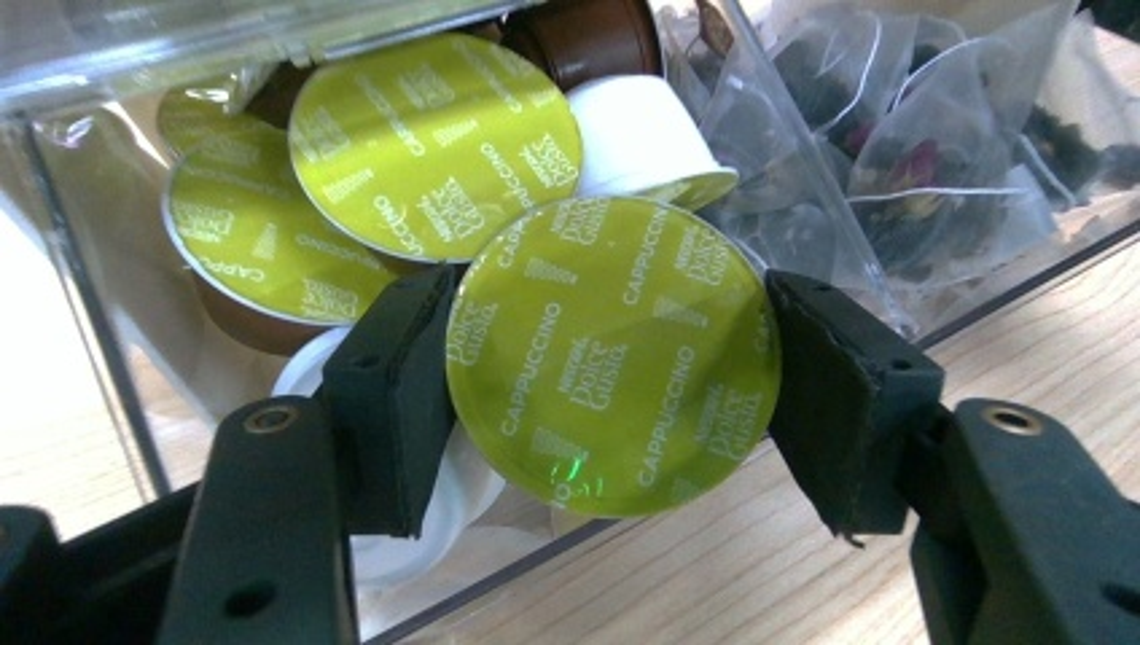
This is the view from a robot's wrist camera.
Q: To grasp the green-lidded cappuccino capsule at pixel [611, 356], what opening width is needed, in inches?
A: about 1.9 inches
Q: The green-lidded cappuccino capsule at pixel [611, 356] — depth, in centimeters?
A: about 8.4 centimeters
